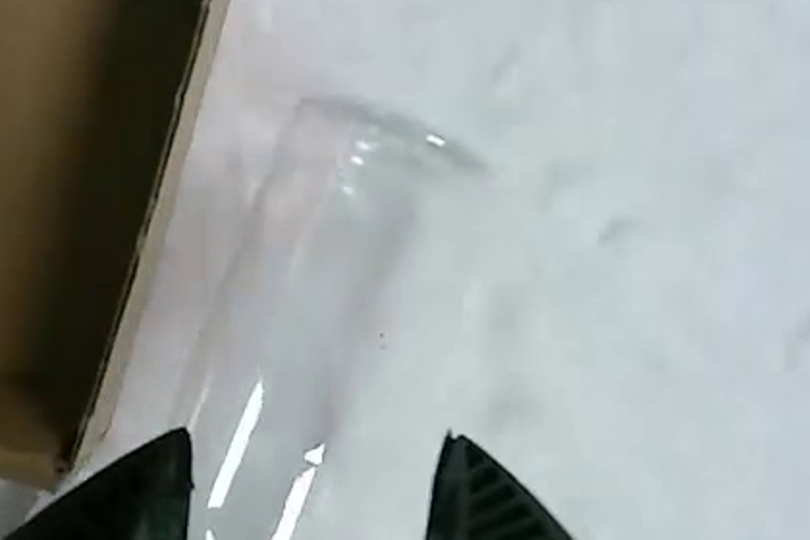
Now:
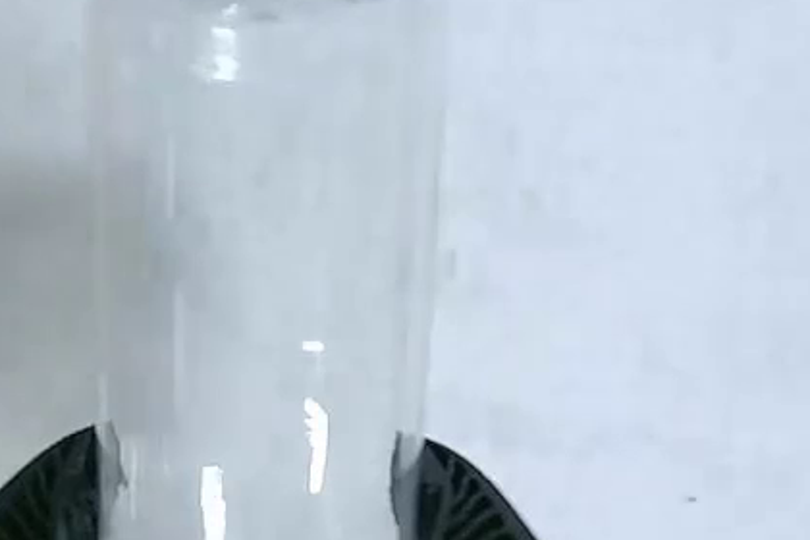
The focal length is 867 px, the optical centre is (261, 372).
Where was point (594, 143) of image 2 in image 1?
out of view
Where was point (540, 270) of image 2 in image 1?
out of view
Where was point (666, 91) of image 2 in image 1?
out of view
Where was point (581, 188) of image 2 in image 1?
out of view
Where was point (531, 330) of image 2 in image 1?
out of view
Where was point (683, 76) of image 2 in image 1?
out of view
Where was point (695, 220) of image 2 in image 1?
out of view
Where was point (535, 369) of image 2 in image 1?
out of view
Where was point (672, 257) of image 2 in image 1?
out of view
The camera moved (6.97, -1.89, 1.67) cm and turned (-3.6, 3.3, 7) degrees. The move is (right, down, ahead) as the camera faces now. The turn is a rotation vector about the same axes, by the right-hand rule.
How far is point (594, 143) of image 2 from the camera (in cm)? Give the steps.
Match in image 1: out of view, so can't triangulate
Estimated depth: about 17.4 cm
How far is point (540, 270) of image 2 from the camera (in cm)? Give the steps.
Match in image 1: out of view, so can't triangulate
Estimated depth: about 17.6 cm
